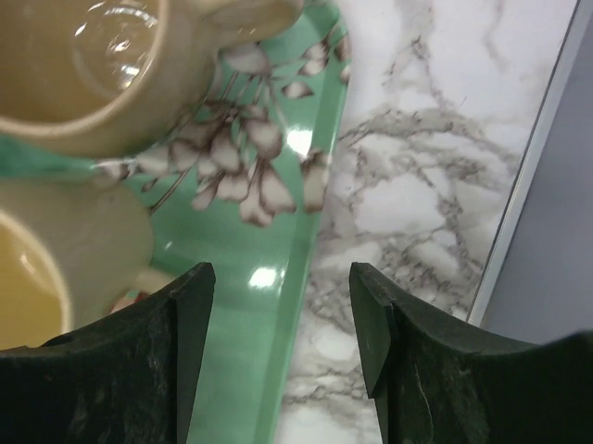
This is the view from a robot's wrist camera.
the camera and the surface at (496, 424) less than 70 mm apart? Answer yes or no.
Yes
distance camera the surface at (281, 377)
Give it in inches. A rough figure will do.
10
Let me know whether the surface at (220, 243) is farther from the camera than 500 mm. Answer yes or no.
No
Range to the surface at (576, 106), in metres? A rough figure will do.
0.23
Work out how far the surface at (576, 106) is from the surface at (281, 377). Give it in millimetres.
263
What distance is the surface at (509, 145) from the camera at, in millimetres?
229
